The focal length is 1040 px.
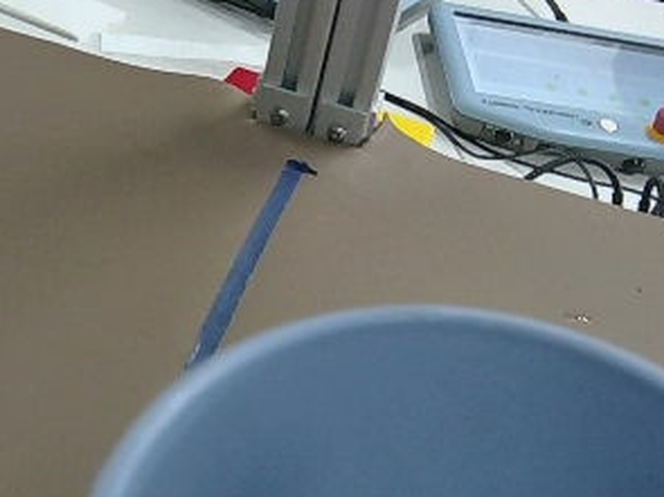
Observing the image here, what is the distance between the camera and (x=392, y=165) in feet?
1.868

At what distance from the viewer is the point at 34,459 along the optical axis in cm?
35.9

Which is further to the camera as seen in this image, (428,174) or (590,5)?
(590,5)

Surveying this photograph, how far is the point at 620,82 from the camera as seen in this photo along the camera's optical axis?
0.911 meters

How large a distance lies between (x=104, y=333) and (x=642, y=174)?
545 millimetres

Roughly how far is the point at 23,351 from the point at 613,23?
2.861 feet

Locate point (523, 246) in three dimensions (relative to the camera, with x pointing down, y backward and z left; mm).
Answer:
(-1, -532, -98)

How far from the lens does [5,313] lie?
1.358ft

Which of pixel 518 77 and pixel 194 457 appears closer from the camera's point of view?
pixel 194 457

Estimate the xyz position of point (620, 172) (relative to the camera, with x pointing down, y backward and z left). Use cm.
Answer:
(-6.1, -82.7, -22.9)

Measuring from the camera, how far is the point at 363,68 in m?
0.542

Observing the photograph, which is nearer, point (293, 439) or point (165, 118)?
point (293, 439)

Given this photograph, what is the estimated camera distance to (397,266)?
19.47 inches

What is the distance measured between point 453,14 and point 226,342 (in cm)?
60.6

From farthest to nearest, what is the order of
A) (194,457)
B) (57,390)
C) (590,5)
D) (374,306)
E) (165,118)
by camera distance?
(590,5), (165,118), (374,306), (57,390), (194,457)

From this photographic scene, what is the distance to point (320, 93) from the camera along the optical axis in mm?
554

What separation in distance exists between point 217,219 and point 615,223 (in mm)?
222

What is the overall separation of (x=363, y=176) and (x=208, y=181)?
85 mm

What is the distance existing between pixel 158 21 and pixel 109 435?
0.586 metres

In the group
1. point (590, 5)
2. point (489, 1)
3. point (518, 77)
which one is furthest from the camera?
point (590, 5)

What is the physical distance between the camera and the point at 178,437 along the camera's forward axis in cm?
14.7

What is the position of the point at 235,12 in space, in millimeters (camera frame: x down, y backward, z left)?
(-215, -937, 88)

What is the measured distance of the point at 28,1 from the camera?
0.872 metres
